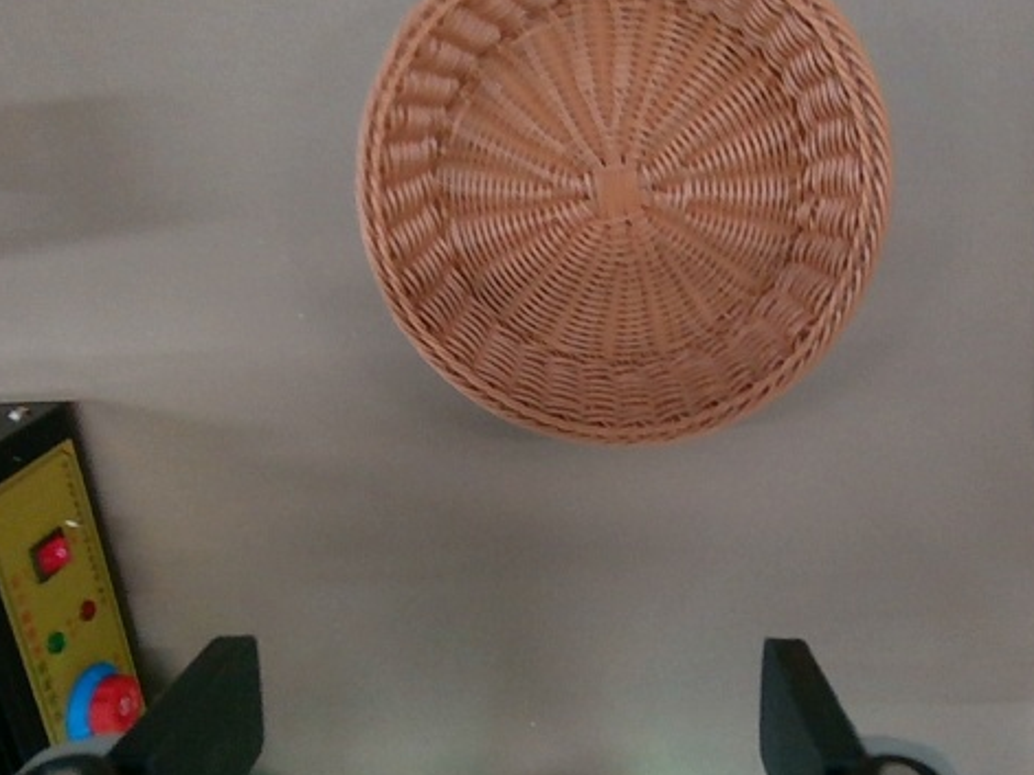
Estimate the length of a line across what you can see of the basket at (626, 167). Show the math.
Actual size ≈ 28.8 cm
Edge pixels: (358, 173), (890, 173)
Size in pixels = 890 − 358 = 532 px
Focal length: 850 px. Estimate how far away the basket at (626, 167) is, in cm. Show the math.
Distance = focal length × actual size / size in pixels = 850 × 28.8 / 532 = 46.0 cm
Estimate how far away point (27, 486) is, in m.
0.537
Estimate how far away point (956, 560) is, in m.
0.599
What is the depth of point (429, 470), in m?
0.591
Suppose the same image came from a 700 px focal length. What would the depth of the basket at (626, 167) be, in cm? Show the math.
Distance = focal length × actual size / size in pixels = 700 × 28.8 / 532 = 37.9 cm
